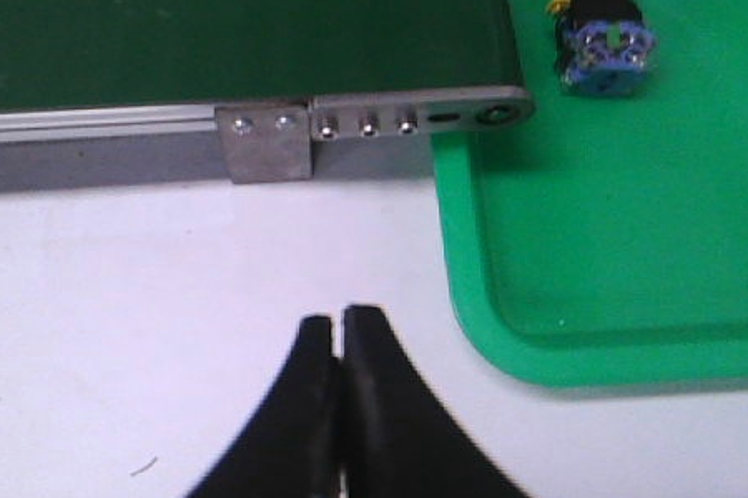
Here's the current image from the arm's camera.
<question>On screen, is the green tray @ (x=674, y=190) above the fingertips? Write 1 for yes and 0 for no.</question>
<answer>1.</answer>
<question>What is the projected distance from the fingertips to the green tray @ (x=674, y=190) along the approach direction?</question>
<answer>Estimated 22.3 centimetres.</answer>
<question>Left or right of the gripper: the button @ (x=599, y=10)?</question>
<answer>Right, as far as I can tell.</answer>
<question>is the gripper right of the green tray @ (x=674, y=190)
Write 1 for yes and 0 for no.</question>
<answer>0</answer>
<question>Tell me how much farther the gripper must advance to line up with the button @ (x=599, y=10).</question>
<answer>Estimated 24.8 centimetres.</answer>
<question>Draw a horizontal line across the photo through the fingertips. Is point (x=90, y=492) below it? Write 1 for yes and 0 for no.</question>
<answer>1.</answer>
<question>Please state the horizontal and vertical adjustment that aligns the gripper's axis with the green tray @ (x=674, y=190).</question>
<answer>You'd move 13.8 centimetres right and 6.6 centimetres down.</answer>
